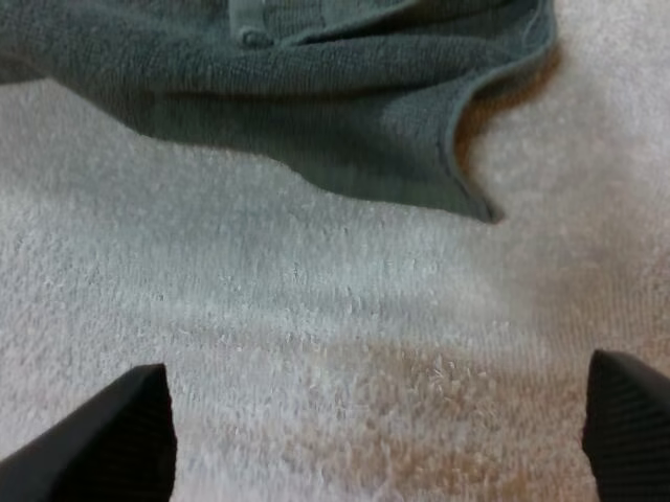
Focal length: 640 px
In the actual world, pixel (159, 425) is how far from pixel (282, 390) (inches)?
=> 6.6 in.
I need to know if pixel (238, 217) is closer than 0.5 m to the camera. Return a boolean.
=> True
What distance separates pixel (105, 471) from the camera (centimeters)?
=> 8.1 cm.
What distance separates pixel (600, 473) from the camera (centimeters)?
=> 10.2 cm.
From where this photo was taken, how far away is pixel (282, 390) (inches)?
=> 10.5 in.
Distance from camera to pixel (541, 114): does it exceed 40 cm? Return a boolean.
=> False
